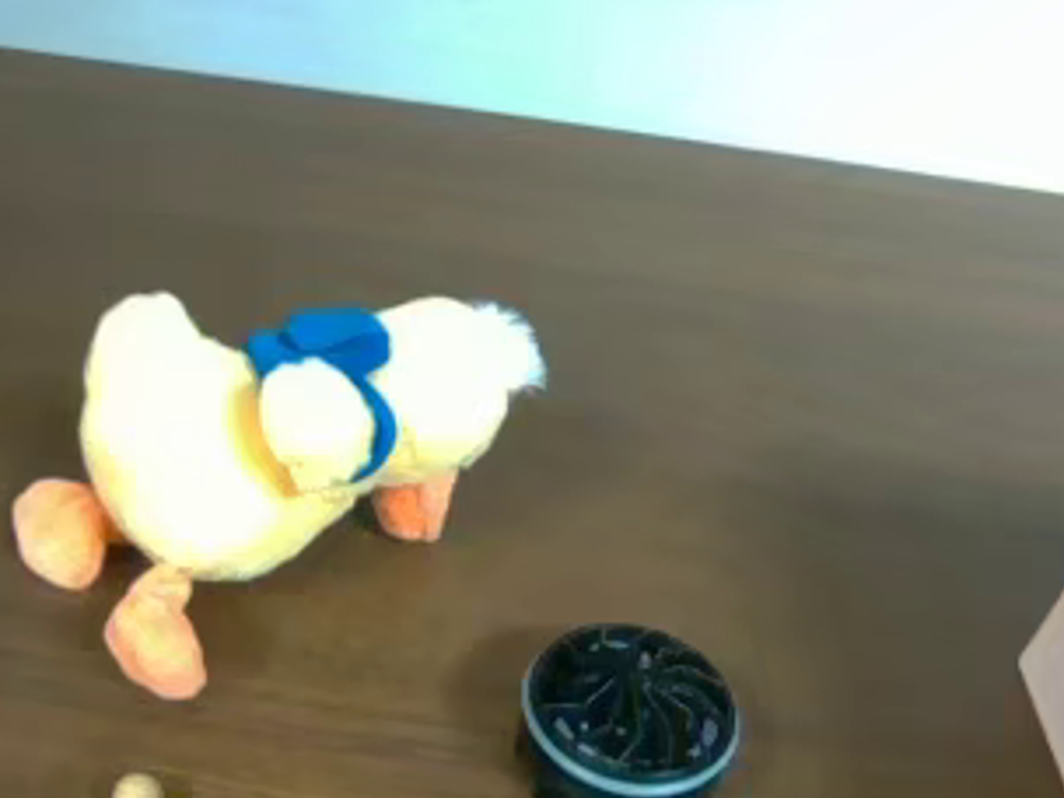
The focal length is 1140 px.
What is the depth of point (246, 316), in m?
0.425
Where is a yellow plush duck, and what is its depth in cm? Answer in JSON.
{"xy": [243, 442], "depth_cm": 28.0}
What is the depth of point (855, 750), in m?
0.295
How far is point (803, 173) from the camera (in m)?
0.559
